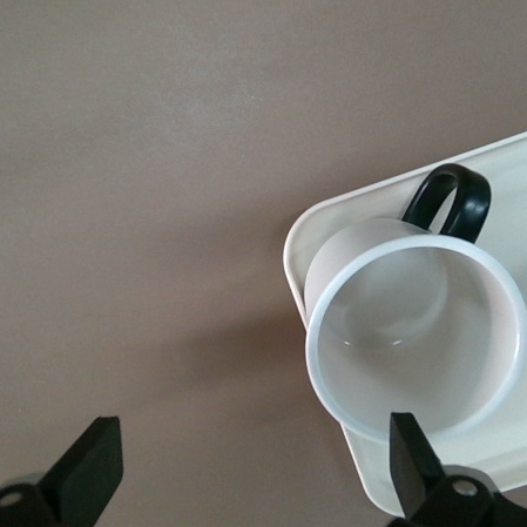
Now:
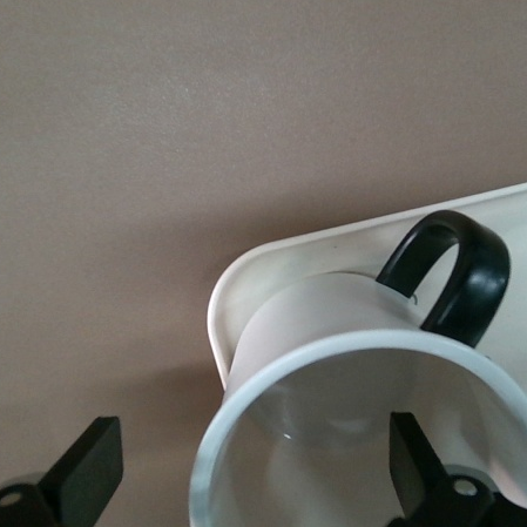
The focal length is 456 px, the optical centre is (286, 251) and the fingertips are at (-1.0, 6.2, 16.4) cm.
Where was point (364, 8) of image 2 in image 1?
[375, 24]
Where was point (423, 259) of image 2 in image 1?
[434, 201]
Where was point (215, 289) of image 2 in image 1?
[287, 238]
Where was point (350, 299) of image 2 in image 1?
[384, 229]
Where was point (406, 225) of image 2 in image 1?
[420, 178]
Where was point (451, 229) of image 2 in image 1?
[452, 175]
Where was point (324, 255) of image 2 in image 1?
[362, 207]
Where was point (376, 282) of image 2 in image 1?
[401, 221]
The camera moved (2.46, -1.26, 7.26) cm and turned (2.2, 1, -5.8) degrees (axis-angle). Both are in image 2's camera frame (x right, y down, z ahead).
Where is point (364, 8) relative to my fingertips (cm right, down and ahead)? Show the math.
In image 1: (375, 24)
Lens distortion: small
Without the rotation = (375, 24) rotated by (-2.2, -1, 5.8) degrees = (386, 56)
Parallax in y = 56 − 8 = 48 px
Pixels from centre = 56 − 251 = -195 px
Depth = (focal length × move down − pixels from centre × move ahead) ÷ parallax = (456 × (-1.26) − (-195) × 7.26) ÷ 48 = (-574.56 − (-1415.7)) ÷ 48 = 841.14 ÷ 48 = 17.5 cm
Right of the camera = (x − centre x) × depth ÷ focal length = (364 − 286) × 17.5 ÷ 456 = 3.0 cm
Down from the camera = (y − centre y) × depth ÷ focal length = (8 − 251) × 17.5 ÷ 456 = -9.3 cm
Offset = (right, down, depth) − fingertips = (3.0, -9.3, 17.5) − (-1.0, 6.2, 16.4) = (4.0, -15.5, 1.1) cm
Is that point where the fingertips would close? no
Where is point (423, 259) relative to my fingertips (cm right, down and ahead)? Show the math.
In image 1: (434, 201)
Lens distortion: small
Without the rotation = (434, 201) rotated by (-2.2, -1, 5.8) degrees = (428, 234)
Parallax in y = 234 − 259 = -25 px
Pixels from centre = 234 − 251 = -17 px
Depth = (focal length × move down − pixels from centre × move ahead) ÷ parallax = (456 × (-1.26) − (-17) × 7.26) ÷ (-25) = (-574.56 − (-123.42)) ÷ (-25) = -451.14 ÷ (-25) = 18.0 cm
Right of the camera = (x − centre x) × depth ÷ focal length = (423 − 286) × 18.0 ÷ 456 = 5.4 cm
Down from the camera = (y − centre y) × depth ÷ focal length = (259 − 251) × 18.0 ÷ 456 = 0.3 cm
Offset = (right, down, depth) − fingertips = (5.4, 0.3, 18.0) − (-1.0, 6.2, 16.4) = (6.4, -5.9, 1.6) cm
Is that point where the fingertips would close? no
